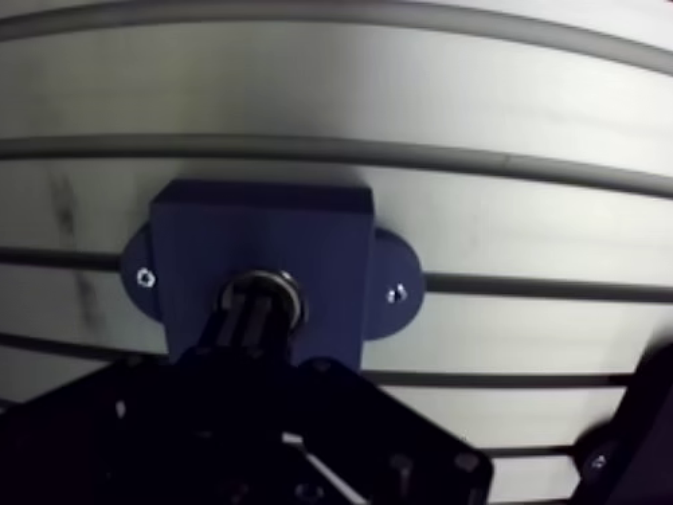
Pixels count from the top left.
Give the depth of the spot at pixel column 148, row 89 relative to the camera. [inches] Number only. 6.7
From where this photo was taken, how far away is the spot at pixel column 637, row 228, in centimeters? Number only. 18.6
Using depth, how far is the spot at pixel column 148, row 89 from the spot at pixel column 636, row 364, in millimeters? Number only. 246
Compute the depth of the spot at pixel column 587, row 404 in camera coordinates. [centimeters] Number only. 22.9
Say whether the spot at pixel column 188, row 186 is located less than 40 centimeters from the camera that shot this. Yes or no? Yes.
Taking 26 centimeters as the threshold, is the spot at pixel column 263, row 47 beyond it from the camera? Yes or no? No.
